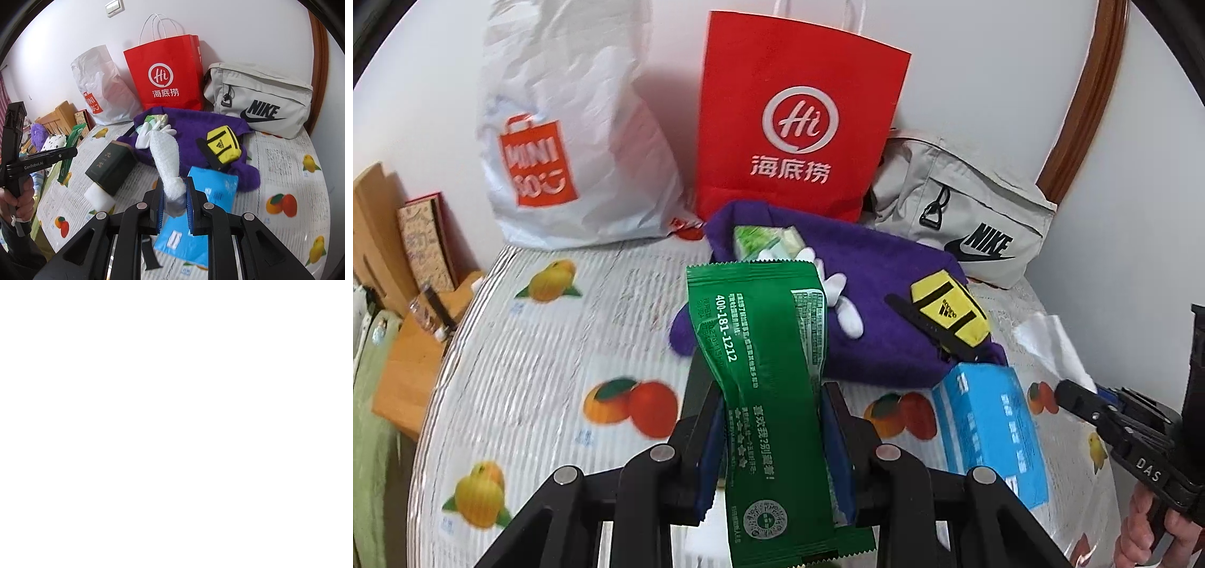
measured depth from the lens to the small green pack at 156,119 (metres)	0.41
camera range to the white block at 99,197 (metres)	0.25
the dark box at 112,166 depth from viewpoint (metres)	0.27
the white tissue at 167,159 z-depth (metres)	0.12
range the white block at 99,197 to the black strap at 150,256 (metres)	0.17
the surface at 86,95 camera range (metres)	0.40
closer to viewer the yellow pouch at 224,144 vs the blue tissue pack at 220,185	blue tissue pack
